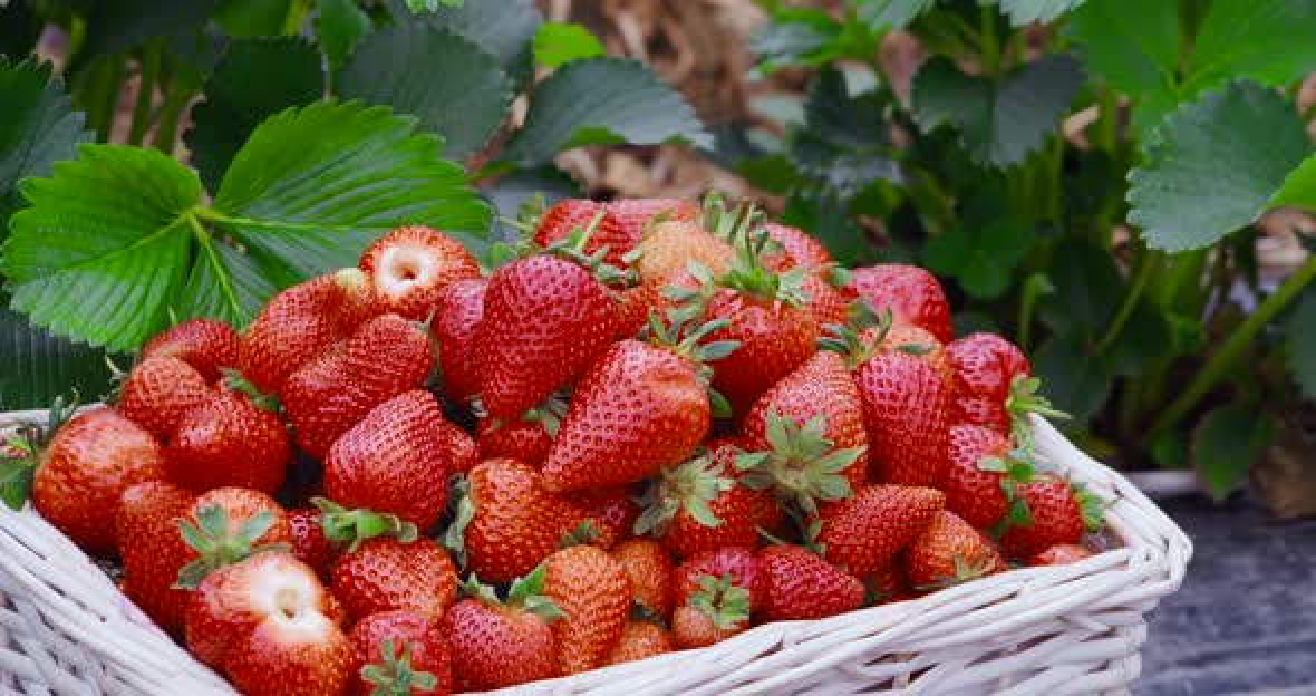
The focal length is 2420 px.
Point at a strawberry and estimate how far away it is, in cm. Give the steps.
Location: (634, 411)
Edges: (549, 489), (721, 324)
Size in the image = √((721 − 549)² + (489 − 324)²) = 238 px
True size ≈ 4.8 cm
Depth = focal length × true size ÷ size in the image = 2420 × 4.8 ÷ 238 = 48.8 cm
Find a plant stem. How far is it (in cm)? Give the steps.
Location: (1129, 300)
Edges: (1100, 353), (1156, 253)
Size in the image = √((1156 − 1100)² + (353 − 253)²) = 115 px
True size ≈ 3.5 cm
Depth = focal length × true size ÷ size in the image = 2420 × 3.5 ÷ 115 = 73.7 cm
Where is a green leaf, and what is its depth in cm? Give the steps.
Location: (342, 186)
Edges: (219, 190), (465, 184)
Size in the image = √((465 − 219)² + (190 − 184)²) = 246 px
True size ≈ 6.2 cm
Depth = focal length × true size ÷ size in the image = 2420 × 6.2 ÷ 246 = 61.0 cm
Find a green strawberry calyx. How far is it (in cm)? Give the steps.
Location: (799, 462)
Edges: (737, 456), (848, 480)
Size in the image = √((848 − 737)² + (480 − 456)²) = 114 px
True size ≈ 2.3 cm
Depth = focal length × true size ÷ size in the image = 2420 × 2.3 ÷ 114 = 48.8 cm
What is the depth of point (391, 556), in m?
0.47
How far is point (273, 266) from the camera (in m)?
0.61
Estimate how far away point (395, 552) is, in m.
0.47
